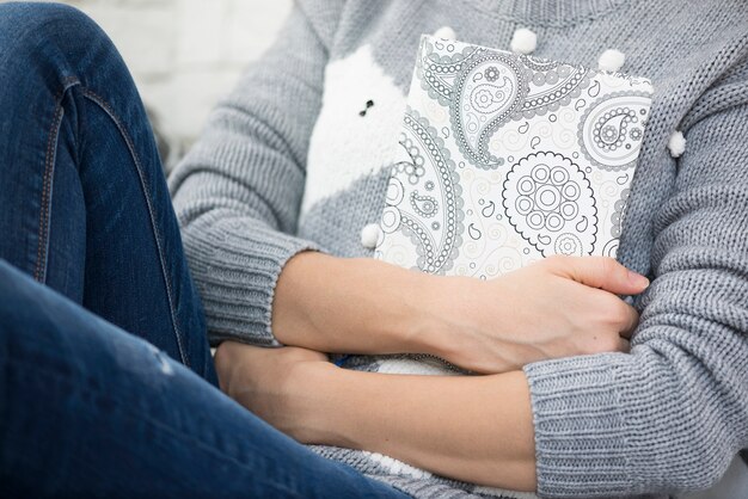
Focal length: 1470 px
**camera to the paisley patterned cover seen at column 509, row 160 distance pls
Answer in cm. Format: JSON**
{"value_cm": 85.2}

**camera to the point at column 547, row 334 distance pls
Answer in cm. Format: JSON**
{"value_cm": 82.4}

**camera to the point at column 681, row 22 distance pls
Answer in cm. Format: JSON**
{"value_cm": 86.5}

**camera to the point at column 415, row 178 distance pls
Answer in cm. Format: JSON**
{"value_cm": 86.1}

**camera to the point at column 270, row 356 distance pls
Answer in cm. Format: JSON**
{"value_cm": 88.1}

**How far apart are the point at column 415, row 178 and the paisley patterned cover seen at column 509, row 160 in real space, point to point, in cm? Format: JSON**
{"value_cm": 5.6}

